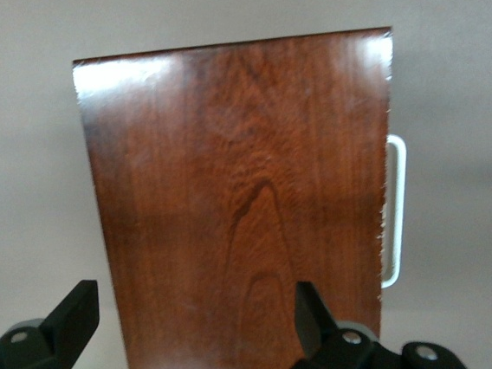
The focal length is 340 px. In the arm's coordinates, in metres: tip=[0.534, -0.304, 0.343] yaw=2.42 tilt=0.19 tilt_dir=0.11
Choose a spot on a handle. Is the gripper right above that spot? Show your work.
Handle: at (397, 144)
Going straight down, the gripper lands at: (225, 206)
Error right in the image ~ 0.163 m
Error up in the image ~ 0.048 m
Image right, in the arm's axes = (cos(yaw), sin(yaw)) = (cos(2.42), sin(2.42)) = (-0.751, 0.661)
Image up, in the arm's axes = (-sin(yaw), cos(yaw)) = (-0.661, -0.751)
Move = error right * image right + error up * image up = 0.163 * (-0.751, 0.661) + 0.048 * (-0.661, -0.751) = (-0.154, 0.072) m
Goal = tip + move = (0.534, -0.304) + (-0.154, 0.072) = (0.380, -0.232) m
Distance to move = sqrt((-0.154)**2 + 0.072**2) = 0.170 m
Lined up (within 0.02 m)? 0.170 >= 0.02, so no
